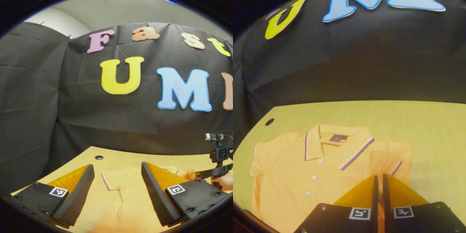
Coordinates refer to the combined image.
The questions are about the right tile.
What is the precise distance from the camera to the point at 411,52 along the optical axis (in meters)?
0.241

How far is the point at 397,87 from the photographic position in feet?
1.089

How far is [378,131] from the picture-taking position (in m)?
0.265

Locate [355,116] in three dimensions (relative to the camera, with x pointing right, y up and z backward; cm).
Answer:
(1.7, 0.1, -33.7)

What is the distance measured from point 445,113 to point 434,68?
153mm

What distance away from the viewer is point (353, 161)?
0.677 feet

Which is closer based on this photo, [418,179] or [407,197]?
[407,197]

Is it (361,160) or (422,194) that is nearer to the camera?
(422,194)

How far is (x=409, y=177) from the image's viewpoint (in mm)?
151

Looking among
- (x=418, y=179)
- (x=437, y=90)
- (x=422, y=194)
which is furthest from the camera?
(x=437, y=90)

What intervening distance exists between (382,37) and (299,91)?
1.219 ft

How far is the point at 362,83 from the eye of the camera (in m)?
0.358

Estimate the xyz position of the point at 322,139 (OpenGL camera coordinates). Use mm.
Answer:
(-67, -60, -274)

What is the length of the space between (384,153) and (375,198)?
0.139m

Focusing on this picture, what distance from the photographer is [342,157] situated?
218 millimetres

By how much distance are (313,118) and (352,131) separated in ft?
0.536

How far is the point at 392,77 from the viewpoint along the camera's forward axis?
0.313 m
